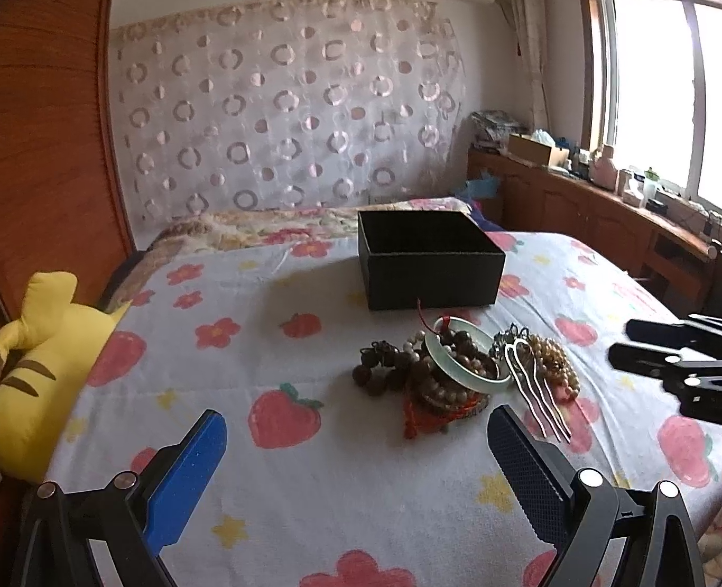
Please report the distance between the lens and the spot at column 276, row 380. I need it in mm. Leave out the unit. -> 225
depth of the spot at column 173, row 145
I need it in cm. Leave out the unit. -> 166.9
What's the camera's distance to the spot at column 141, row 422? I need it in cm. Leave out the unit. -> 18.1
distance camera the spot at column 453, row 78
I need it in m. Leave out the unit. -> 1.831
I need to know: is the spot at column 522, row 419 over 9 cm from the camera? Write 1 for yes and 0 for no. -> 1
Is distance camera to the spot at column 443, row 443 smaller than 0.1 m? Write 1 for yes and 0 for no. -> 0
